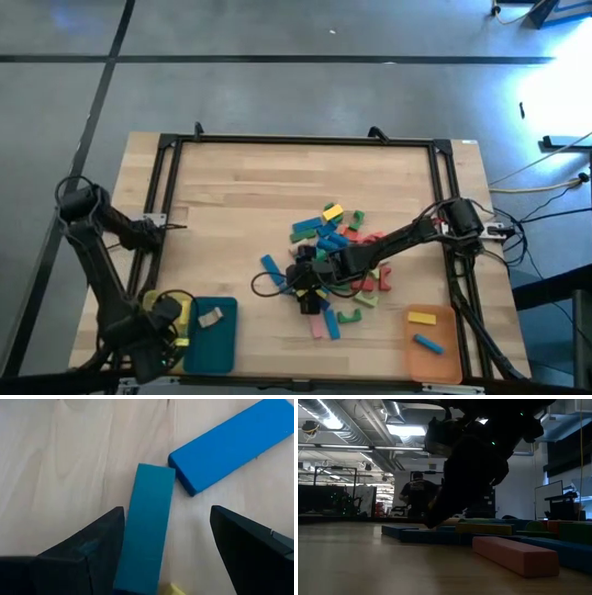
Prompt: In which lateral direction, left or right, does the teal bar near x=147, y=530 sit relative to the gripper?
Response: left

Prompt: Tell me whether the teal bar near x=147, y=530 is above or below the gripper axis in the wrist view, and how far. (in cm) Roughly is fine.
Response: 1 down

